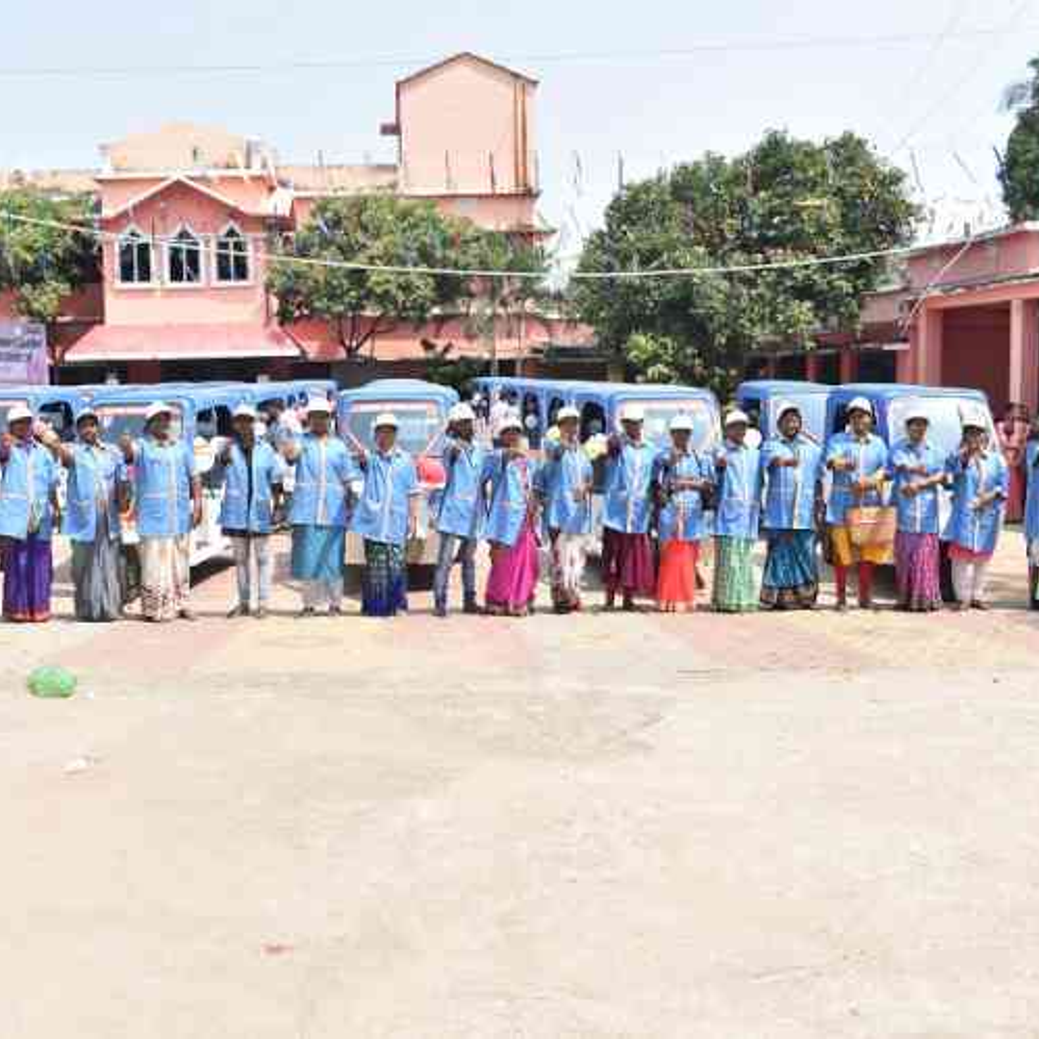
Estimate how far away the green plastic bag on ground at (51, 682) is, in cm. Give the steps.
Endpoints: (26, 681), (77, 683)
Physical size ≈ 31.6 cm
Apparent size = √((77 - 26)² + (683 - 681)²) = 51 px
Focal length ≈ 1460 px
Distance from the camera = focal length · physical size / apparent size = 1460 · 31.6 / 51 = 904.6 cm
